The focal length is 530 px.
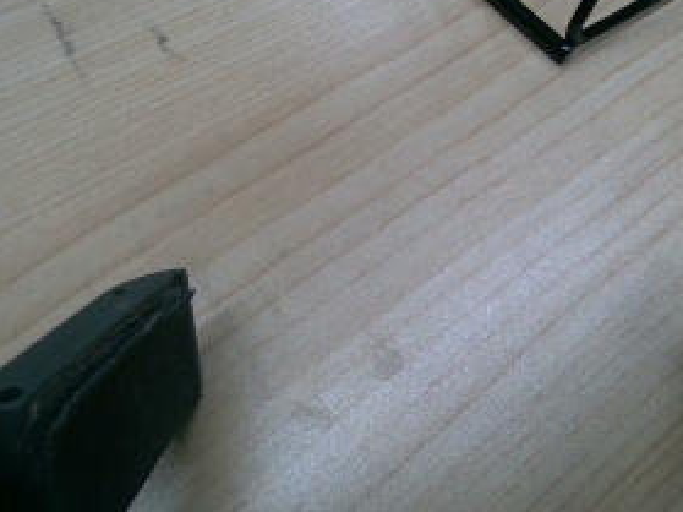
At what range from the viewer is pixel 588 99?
12.2 cm

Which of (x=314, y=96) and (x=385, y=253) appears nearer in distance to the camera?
(x=385, y=253)

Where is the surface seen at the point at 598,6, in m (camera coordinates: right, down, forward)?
(0.069, -0.067, 0.135)

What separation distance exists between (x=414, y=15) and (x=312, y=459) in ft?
0.367

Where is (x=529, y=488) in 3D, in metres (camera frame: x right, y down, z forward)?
(0.032, 0.040, 0.088)

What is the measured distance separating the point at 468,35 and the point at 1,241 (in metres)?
0.119

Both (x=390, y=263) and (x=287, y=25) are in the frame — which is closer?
(x=390, y=263)

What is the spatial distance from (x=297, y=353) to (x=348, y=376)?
0.43 inches

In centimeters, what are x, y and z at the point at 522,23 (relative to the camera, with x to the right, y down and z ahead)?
(4.7, -6.0, 13.2)

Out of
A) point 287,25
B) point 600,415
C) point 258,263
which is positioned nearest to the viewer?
point 600,415

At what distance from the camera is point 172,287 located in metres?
0.083

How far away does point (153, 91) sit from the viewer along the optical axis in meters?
0.137

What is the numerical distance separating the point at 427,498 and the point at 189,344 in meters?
0.047

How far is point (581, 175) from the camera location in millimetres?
113

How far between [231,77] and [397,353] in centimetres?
8.2

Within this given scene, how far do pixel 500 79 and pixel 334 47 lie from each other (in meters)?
0.043

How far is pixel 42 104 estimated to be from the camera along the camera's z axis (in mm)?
139

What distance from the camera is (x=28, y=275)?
11.8cm

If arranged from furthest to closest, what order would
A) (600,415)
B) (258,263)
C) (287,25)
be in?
(287,25)
(258,263)
(600,415)

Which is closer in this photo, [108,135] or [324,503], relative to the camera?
[324,503]

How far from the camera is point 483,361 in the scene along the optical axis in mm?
99

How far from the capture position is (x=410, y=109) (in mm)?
126

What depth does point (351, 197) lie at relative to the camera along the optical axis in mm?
117
